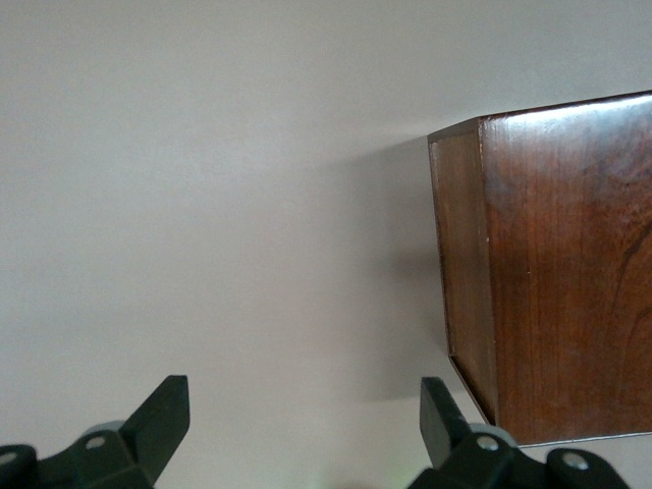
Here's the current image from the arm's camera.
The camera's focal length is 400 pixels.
Pixel column 554, row 52 — depth, in cm? Leave out the unit.
53.5

Give me the depth of pixel column 490, row 214. Give it in cm. Leave out the unit.
37.0

What is the distance between pixel column 117, row 231 and pixel column 306, row 161, measured point to point, in cm? Leave out the unit.
31.0

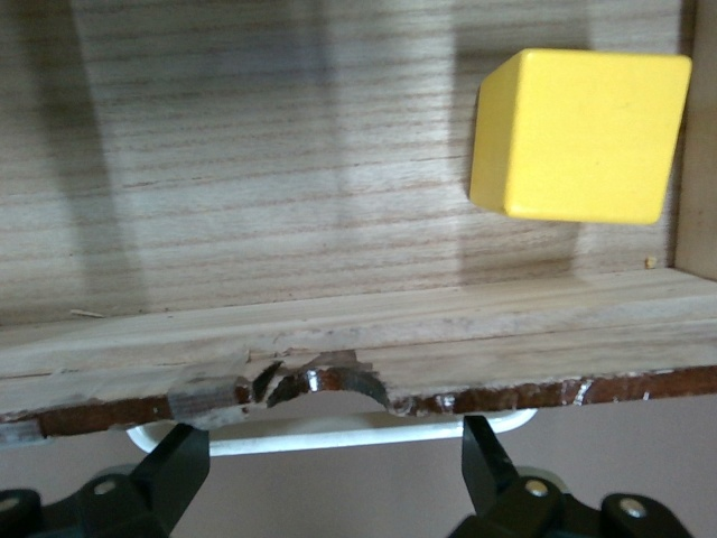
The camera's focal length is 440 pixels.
Pixel column 422, row 291 — depth, in cm? Leave out the unit.
18.6

Give me the depth of pixel column 28, row 184. Give it in cm. Leave out the unit.
17.6

What is the distance between pixel column 666, row 62 and pixel column 557, row 258, measured point to point, in cm? Leave out the unit.
8.3

